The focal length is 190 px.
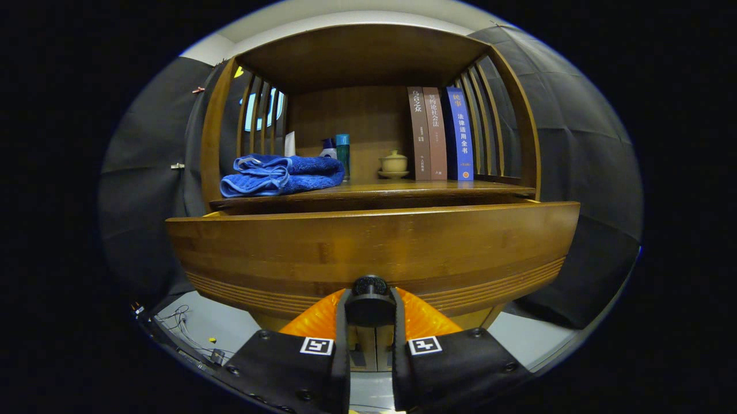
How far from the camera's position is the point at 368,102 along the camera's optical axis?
19.29 inches

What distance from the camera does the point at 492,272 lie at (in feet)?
0.485

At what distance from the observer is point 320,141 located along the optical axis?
1.713 feet

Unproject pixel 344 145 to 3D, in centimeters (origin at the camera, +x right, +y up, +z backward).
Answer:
(-7.3, 20.3, -44.5)

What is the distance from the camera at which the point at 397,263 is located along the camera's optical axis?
5.71 inches

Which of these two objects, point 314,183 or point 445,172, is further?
point 445,172

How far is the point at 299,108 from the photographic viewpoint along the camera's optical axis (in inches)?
19.18

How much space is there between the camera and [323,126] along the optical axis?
509 millimetres

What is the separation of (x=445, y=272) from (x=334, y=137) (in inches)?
20.74

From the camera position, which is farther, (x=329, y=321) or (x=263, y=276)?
(x=263, y=276)

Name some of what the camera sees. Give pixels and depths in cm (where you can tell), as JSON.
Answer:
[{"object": "small lidded ceramic cup", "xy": [394, 163], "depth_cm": 45.2}, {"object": "bench", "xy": [460, 190], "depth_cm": 21.2}, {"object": "drawer", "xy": [368, 253], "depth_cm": 14.3}, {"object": "cabinet", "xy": [219, 115]}]

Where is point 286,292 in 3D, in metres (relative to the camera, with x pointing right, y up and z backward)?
(-0.081, -0.085, -0.150)

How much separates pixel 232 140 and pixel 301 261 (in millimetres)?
954

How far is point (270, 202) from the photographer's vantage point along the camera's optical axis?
0.224 m

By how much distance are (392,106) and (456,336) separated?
0.624 m

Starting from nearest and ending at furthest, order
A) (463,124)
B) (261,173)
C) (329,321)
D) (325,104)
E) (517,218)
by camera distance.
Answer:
(329,321)
(517,218)
(261,173)
(463,124)
(325,104)

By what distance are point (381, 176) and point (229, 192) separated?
16.17 inches

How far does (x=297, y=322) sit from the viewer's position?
8.6 cm
